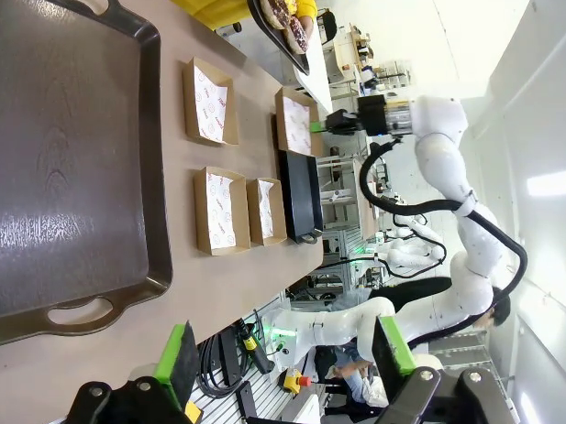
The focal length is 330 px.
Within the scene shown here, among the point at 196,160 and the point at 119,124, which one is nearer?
the point at 119,124

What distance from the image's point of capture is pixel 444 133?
2.068 ft

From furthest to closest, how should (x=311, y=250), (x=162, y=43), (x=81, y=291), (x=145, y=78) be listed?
1. (x=311, y=250)
2. (x=162, y=43)
3. (x=145, y=78)
4. (x=81, y=291)

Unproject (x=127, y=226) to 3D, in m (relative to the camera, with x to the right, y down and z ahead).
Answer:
(-0.194, 0.018, 0.383)

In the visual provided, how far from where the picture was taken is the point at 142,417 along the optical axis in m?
0.080

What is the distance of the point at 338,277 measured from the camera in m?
2.605

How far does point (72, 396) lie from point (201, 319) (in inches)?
10.14

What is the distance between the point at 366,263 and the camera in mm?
2711

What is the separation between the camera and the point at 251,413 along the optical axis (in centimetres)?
85.2

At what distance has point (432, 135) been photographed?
63.7cm

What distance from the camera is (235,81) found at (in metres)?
0.699

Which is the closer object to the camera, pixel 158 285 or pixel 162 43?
pixel 158 285

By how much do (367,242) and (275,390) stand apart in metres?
2.295

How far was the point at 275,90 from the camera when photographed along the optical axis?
0.922 meters

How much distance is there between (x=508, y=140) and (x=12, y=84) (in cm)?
388.6

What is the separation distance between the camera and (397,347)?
0.351ft

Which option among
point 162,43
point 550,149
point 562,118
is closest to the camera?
point 162,43

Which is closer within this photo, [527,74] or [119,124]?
[119,124]

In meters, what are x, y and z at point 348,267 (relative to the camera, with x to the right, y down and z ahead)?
(0.495, 0.424, 2.471)

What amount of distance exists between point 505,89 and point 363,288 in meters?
2.524

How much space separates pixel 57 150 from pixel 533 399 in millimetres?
3910

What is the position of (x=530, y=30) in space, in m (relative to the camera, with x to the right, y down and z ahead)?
(1.975, -1.467, 1.825)

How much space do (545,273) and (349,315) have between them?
8.341 feet
